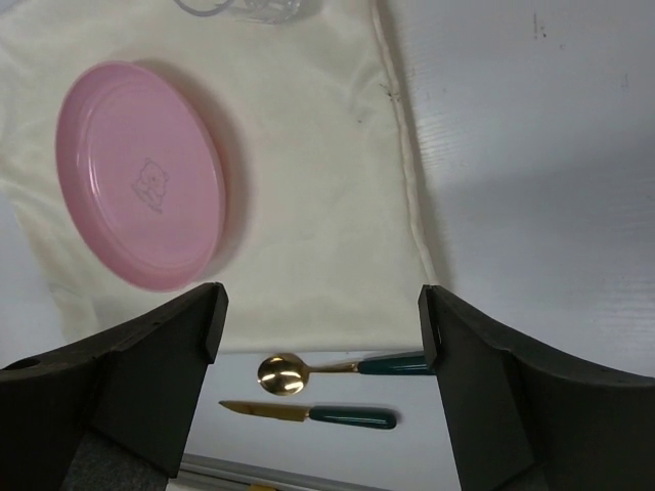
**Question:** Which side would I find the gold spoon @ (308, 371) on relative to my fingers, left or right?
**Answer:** left

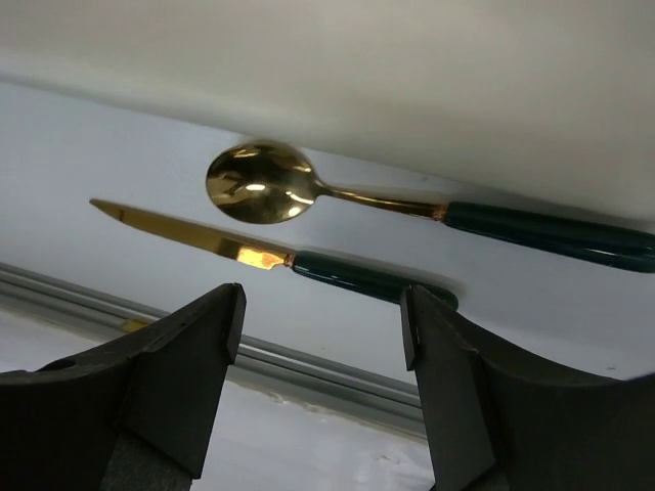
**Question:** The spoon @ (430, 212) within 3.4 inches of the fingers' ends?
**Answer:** Yes.

